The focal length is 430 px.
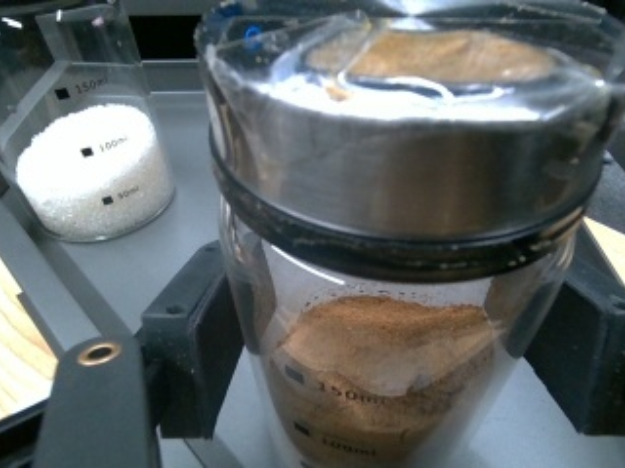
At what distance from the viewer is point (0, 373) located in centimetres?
25.9

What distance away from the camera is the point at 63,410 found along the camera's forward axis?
0.054 meters

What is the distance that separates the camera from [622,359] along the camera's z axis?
0.067 m

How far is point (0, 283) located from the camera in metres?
0.300
